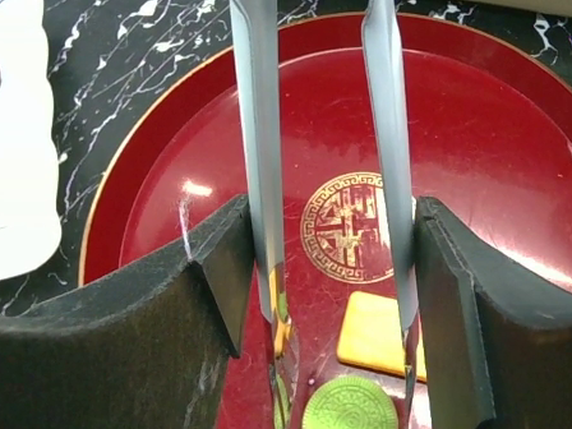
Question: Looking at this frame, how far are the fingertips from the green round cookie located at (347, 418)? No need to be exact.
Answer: 15 cm

